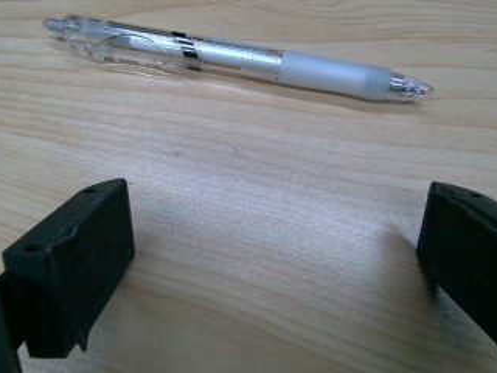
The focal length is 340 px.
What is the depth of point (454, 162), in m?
0.11
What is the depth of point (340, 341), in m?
0.09
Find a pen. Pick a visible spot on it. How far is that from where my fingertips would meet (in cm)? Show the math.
Where the fingertips would meet: pixel (273, 206), depth ≈ 11.2 cm
Pen: pixel (236, 59), depth ≈ 12.2 cm
Ahead = object depth - fingertip depth = 12.2 - 11.2 = 1.0 cm
Right of the fingertips ≈ -1.2 cm
Down from the fingertips ≈ -5.2 cm
Straight-line distance = sqrt(ahead^2 + right^2 + down^2) = sqrt(1.0^2 + (-1.2)^2 + (-5.2)^2) = 5.4 cm
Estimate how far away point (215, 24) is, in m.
0.14
